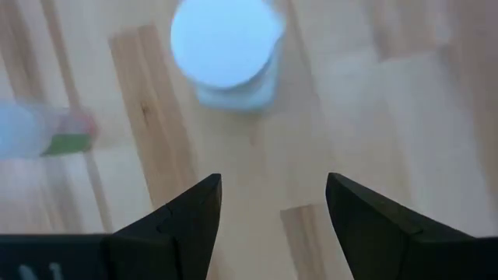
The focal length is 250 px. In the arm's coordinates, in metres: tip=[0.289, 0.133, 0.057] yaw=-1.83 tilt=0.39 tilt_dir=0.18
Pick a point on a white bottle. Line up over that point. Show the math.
White bottle: pixel (226, 50)
Spot straight below the gripper: (284, 168)
Gap right in the image ≈ -0.016 m
Gap up in the image ≈ 0.052 m
Image right, in the arm's axes = (cos(yaw), sin(yaw)) = (cos(-1.83), sin(-1.83)) = (-0.256, -0.967)
Image up, in the arm's axes = (-sin(yaw), cos(yaw)) = (0.967, -0.256)
Move = gap right * image right + gap up * image up = -0.016 * (-0.256, -0.967) + 0.052 * (0.967, -0.256) = (0.054, 0.002) m
Goal = tip + move = (0.289, 0.133) + (0.054, 0.002) = (0.343, 0.135) m
Length of the move = sqrt(0.054^2 + 0.002^2) = 0.054 m
Lined up to begin with (within 0.02 m)? 0.054 >= 0.02, so no
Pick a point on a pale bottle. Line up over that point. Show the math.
Pale bottle: pixel (39, 131)
Spot straight below the gripper: (284, 168)
Gap right in the image ≈ -0.138 m
Gap up in the image ≈ 0.024 m
Image right, in the arm's axes = (cos(yaw), sin(yaw)) = (cos(-1.83), sin(-1.83)) = (-0.256, -0.967)
Image up, in the arm's axes = (-sin(yaw), cos(yaw)) = (0.967, -0.256)
Move = gap right * image right + gap up * image up = -0.138 * (-0.256, -0.967) + 0.024 * (0.967, -0.256) = (0.059, 0.127) m
Goal = tip + move = (0.289, 0.133) + (0.059, 0.127) = (0.348, 0.260) m
Length of the move = sqrt(0.059^2 + 0.127^2) = 0.140 m
Lined up to begin with (within 0.02 m)? 0.140 >= 0.02, so no
